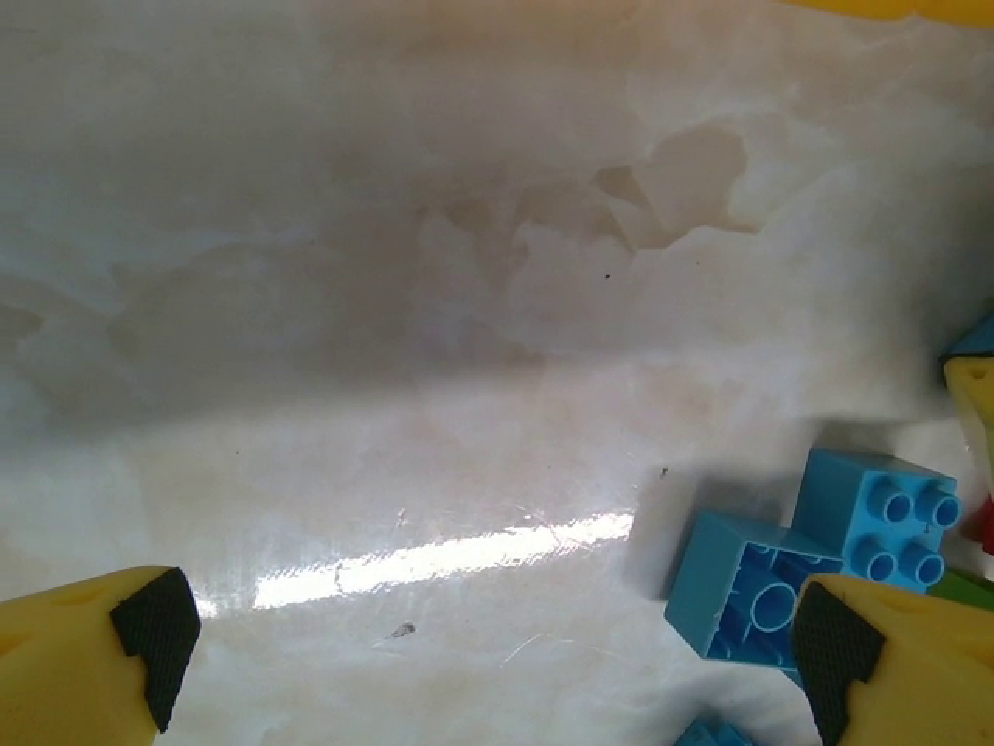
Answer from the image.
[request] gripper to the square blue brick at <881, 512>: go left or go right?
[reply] right
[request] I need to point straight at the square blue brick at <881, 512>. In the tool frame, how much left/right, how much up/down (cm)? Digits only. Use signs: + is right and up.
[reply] [9.8, -2.5]
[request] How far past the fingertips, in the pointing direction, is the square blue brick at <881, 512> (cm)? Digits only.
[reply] 5.3
